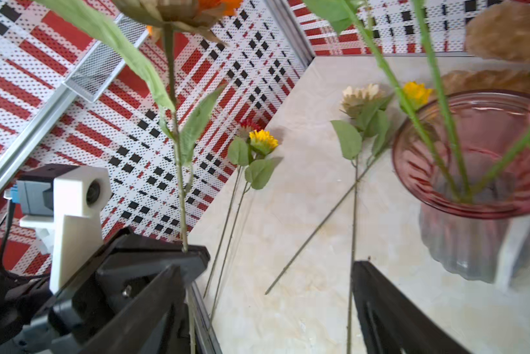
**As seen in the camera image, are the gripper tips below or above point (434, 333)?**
Above

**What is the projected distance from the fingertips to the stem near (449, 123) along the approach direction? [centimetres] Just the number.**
11.3

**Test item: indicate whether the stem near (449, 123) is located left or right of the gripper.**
right

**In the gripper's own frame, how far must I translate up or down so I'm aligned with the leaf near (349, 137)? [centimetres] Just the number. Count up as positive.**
-8.1

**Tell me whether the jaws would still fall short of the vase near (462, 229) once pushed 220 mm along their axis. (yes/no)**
No

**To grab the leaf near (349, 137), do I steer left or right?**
right

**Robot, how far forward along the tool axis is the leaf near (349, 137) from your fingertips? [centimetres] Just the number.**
35.4

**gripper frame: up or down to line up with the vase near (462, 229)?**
down

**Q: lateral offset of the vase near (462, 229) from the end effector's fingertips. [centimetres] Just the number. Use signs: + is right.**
18.0

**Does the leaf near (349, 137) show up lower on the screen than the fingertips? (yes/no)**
No

